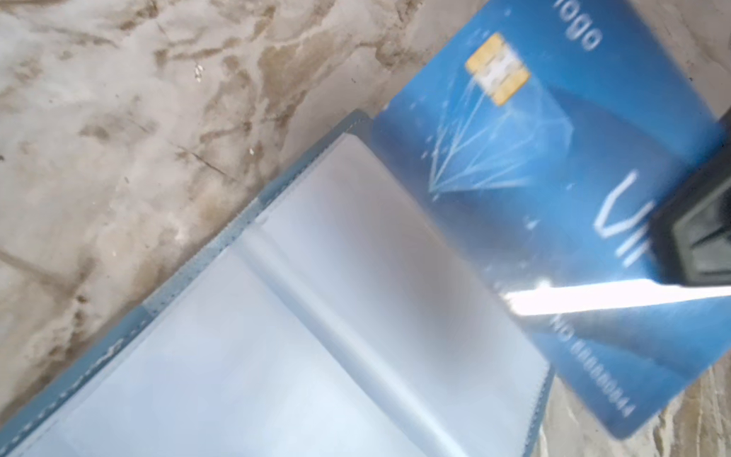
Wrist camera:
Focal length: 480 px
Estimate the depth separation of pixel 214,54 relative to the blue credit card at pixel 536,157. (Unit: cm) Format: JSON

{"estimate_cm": 3.1}

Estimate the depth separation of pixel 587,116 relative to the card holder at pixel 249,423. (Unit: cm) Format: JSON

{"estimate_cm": 2.2}

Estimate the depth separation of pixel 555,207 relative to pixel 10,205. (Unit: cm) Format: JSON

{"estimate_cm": 2.4}

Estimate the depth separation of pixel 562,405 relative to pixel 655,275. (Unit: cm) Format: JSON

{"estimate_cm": 5.0}

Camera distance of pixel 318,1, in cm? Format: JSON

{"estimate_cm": 19.1}

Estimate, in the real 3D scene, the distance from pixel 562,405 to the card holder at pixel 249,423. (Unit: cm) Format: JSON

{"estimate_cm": 11.5}

